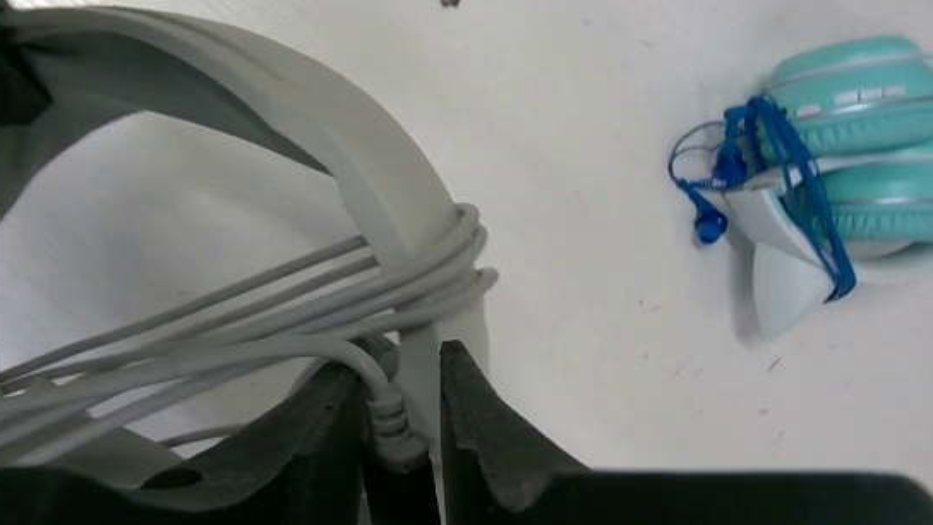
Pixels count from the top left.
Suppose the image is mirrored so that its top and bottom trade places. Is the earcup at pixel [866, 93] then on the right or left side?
right
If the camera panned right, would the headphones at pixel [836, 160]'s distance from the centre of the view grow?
no
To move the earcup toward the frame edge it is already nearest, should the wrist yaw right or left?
left
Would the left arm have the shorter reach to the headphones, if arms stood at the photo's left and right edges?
no
